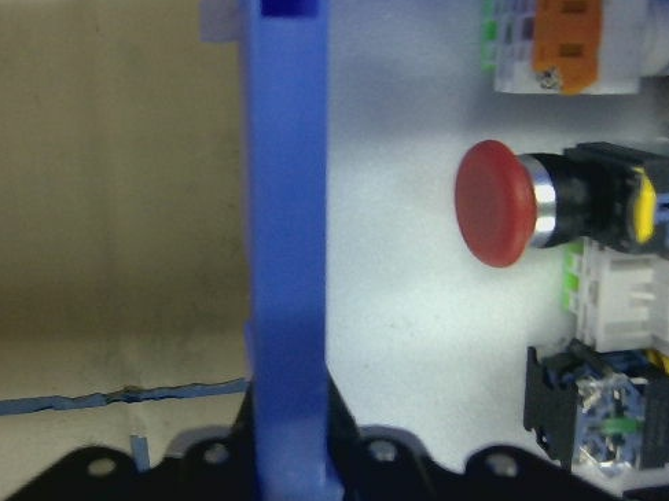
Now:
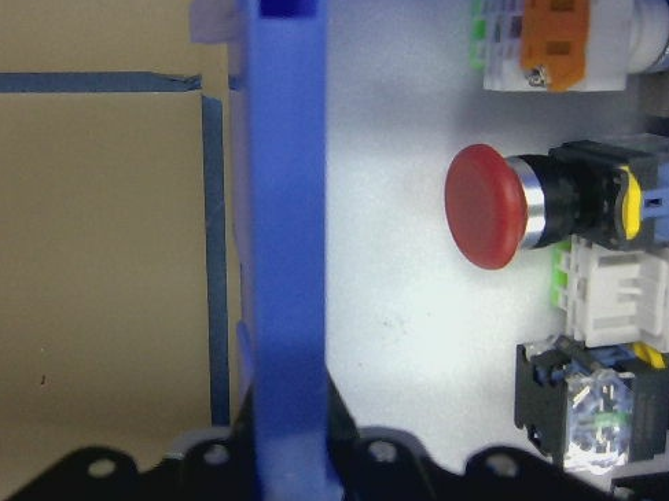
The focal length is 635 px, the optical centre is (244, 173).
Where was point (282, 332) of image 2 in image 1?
moved
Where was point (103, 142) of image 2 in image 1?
out of view
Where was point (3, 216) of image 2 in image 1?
out of view
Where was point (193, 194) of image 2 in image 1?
out of view
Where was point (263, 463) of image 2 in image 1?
on the gripper
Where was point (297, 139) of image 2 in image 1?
moved
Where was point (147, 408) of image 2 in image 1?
out of view
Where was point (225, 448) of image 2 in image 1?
on the gripper
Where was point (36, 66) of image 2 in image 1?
out of view
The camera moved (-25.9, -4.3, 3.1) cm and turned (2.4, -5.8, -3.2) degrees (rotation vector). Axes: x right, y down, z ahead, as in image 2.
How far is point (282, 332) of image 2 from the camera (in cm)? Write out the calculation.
In image 1: it moved, so can't triangulate
Depth ≈ 10.3 cm
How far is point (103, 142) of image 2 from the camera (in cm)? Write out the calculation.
In image 1: out of view, so can't triangulate
Depth ≈ 30.9 cm
